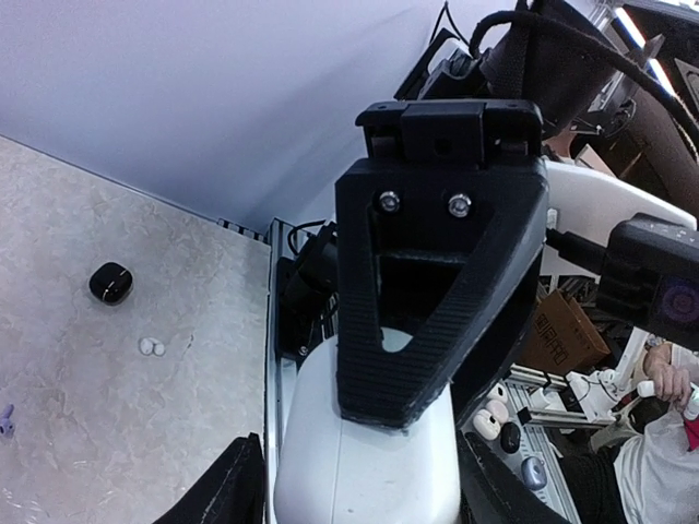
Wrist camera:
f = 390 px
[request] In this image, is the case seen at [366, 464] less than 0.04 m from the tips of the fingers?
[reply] yep
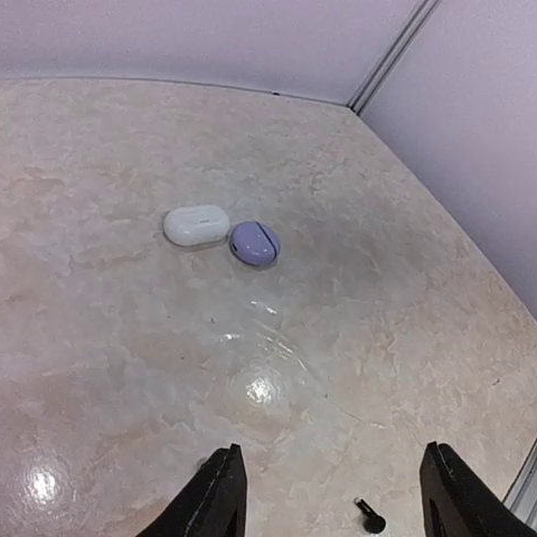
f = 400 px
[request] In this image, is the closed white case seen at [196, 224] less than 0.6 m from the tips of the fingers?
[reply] yep
